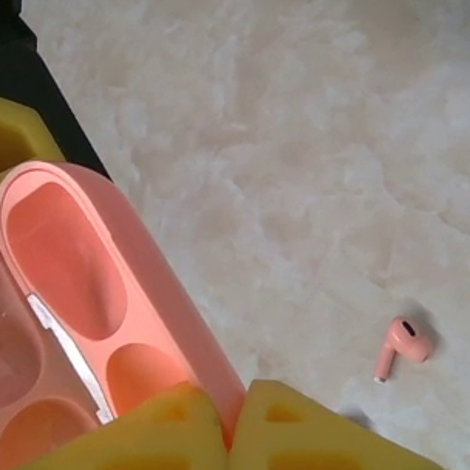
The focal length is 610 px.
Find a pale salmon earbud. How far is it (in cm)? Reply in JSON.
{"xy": [404, 339], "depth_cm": 27.1}
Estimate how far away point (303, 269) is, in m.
0.327
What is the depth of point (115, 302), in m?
0.094
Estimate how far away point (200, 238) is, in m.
0.375
